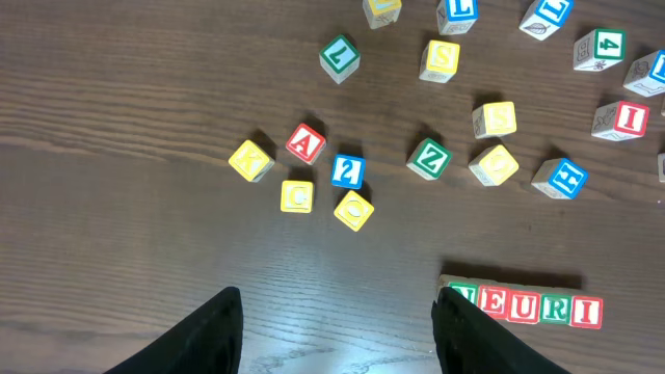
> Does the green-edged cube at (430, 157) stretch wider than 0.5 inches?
Yes.
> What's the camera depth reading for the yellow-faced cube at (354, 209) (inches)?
12.9 inches.
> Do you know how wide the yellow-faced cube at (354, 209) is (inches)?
1.1 inches.
